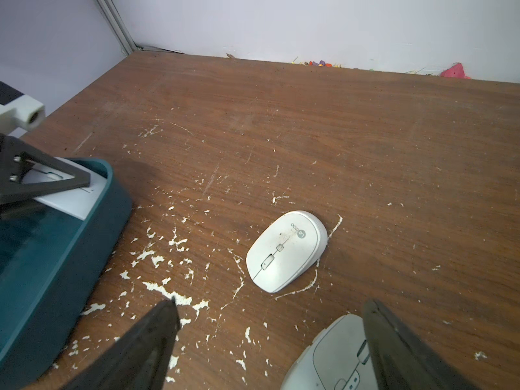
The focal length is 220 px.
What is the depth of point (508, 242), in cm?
23.7
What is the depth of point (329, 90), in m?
0.43
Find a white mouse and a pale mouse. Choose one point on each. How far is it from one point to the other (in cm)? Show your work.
White mouse: pixel (285, 251), depth: about 23.6 cm
Pale mouse: pixel (71, 199), depth: about 25.2 cm
Gap in the image plane: about 25.1 cm
Depth gap = 25.2 - 23.6 = 1.6 cm
Straight-line distance = sqrt(gap in the image plane^2 + depth gap^2) = sqrt(25.1^2 + 1.6^2) = 25.2 cm
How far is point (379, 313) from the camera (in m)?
0.08
